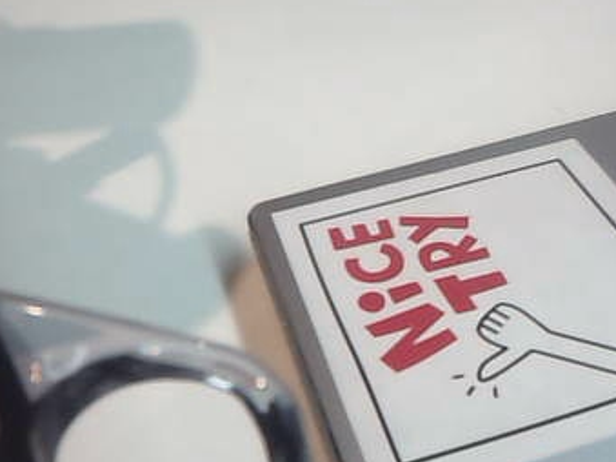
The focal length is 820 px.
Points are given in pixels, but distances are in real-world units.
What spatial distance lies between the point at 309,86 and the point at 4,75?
4.66 inches

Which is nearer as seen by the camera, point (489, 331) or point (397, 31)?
point (489, 331)

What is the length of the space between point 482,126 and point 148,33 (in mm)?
145

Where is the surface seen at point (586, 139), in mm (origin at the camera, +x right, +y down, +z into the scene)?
(80, -26, 235)

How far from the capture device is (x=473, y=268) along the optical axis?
20.2cm

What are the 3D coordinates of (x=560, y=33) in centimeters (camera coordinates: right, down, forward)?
(9.7, -7.6, 31.6)

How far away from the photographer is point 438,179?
22.7 cm

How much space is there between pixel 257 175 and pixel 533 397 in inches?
4.94

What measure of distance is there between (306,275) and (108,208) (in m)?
0.085

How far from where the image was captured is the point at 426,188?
225 millimetres

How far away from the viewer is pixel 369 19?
33.5 centimetres

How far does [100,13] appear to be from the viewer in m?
0.354

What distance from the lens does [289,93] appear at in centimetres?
30.0

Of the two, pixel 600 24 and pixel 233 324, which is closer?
pixel 233 324

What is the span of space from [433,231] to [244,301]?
2.19 inches

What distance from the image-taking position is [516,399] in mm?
174

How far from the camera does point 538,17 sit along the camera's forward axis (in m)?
0.326

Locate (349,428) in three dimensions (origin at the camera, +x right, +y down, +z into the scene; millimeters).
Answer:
(9, 41, 173)

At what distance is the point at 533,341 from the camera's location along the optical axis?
184 mm

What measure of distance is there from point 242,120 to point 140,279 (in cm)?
7.8

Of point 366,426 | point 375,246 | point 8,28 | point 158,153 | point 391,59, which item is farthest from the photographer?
point 8,28

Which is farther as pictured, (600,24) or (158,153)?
(600,24)

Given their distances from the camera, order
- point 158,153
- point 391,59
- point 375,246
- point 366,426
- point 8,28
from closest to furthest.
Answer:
point 366,426, point 375,246, point 158,153, point 391,59, point 8,28
